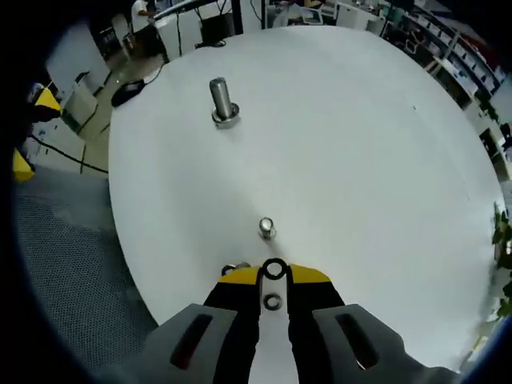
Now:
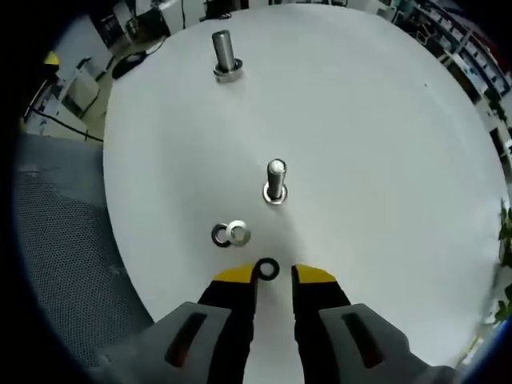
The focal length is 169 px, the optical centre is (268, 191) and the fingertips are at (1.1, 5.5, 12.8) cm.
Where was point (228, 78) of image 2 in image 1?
[226, 124]
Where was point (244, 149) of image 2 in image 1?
[244, 197]
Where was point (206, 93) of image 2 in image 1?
[205, 139]
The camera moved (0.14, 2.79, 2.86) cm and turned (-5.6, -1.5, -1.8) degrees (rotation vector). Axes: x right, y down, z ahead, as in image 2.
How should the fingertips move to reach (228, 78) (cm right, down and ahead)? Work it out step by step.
In image 1: (226, 124)
Lens distortion: too large to triangulate
Estimated depth ≈ 16.6 cm
Right of the camera ≈ -4.8 cm
Down from the camera ≈ -13.6 cm
Offset = (right, down, depth) − fingertips = (-4.8, -13.6, 16.6) − (1.1, 5.5, 12.8) = (-5.9, -19.1, 3.8) cm
Would the fingertips close on that exact spot? no
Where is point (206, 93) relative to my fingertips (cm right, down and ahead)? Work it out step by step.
In image 1: (205, 139)
Lens distortion: too large to triangulate
Estimated depth ≈ 16.9 cm
Right of the camera ≈ -7.4 cm
Down from the camera ≈ -11.8 cm
Offset = (right, down, depth) − fingertips = (-7.4, -11.8, 16.9) − (1.1, 5.5, 12.8) = (-8.5, -17.3, 4.1) cm
Would the fingertips close on that exact spot? no
